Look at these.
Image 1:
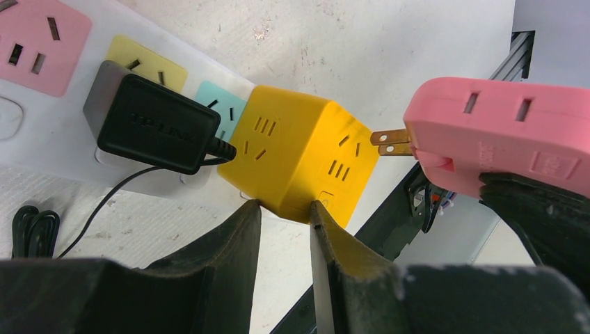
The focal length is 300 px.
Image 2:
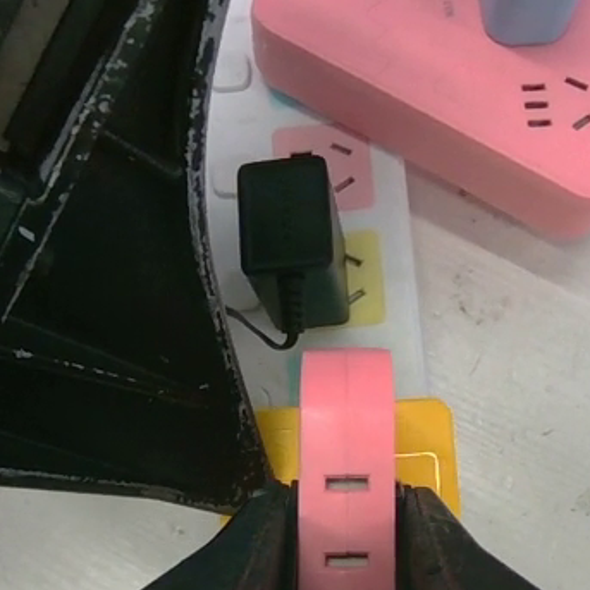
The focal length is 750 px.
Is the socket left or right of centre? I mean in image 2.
Right
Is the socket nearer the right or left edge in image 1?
Left
